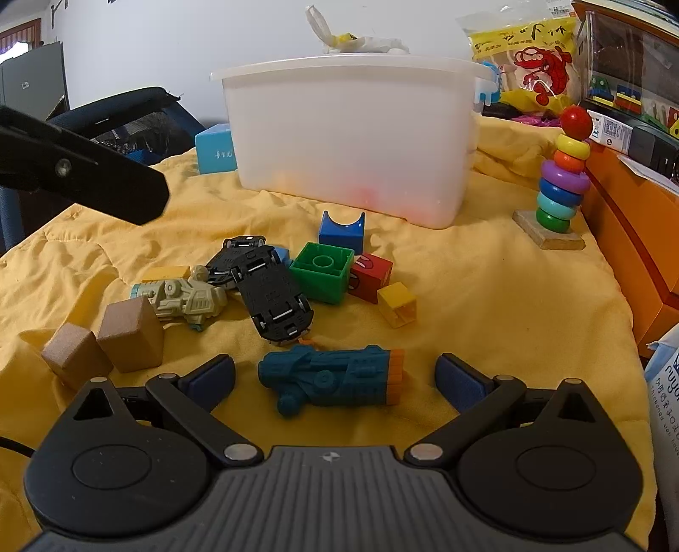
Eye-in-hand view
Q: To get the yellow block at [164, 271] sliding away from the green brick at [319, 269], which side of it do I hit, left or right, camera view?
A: right
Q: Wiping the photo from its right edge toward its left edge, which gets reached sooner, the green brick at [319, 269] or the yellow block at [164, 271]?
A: the green brick
